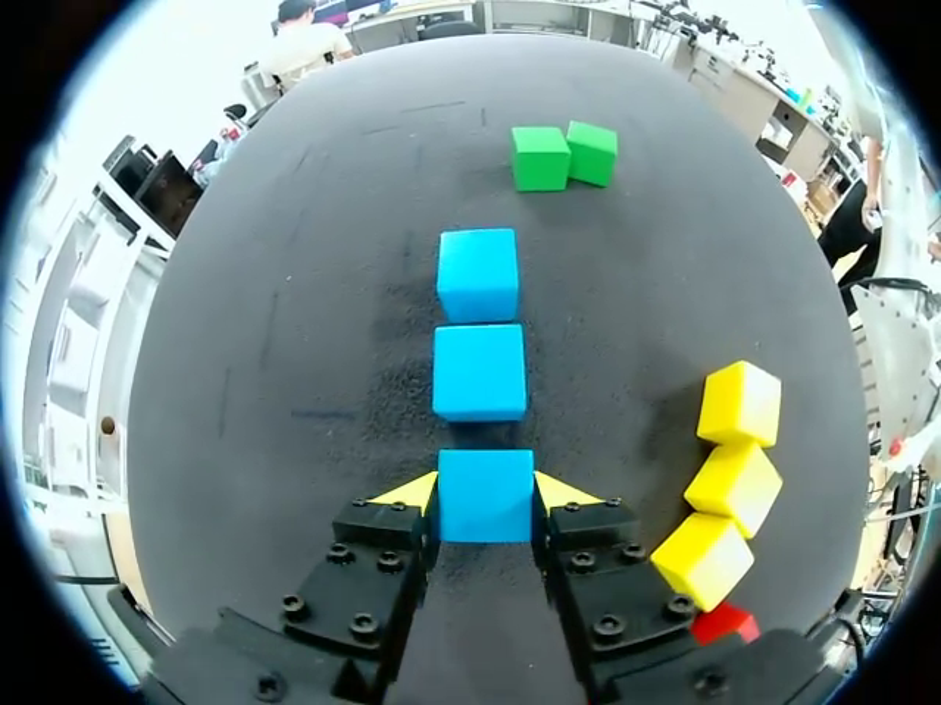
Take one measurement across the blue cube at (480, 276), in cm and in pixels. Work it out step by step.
True size: about 3.0 cm
Edge pixels: (438, 276), (518, 276)
Size in pixels = 518 - 438 = 80 px
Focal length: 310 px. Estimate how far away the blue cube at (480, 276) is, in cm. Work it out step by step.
Depth = focal length * true size / size in pixels = 310 * 3.0 / 80 = 11.6 cm
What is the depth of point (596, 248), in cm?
15.2
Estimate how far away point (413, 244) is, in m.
0.158
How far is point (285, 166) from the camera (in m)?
0.203
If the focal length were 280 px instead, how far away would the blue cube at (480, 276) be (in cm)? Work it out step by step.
Depth = focal length * true size / size in pixels = 280 * 3.0 / 80 = 10.5 cm
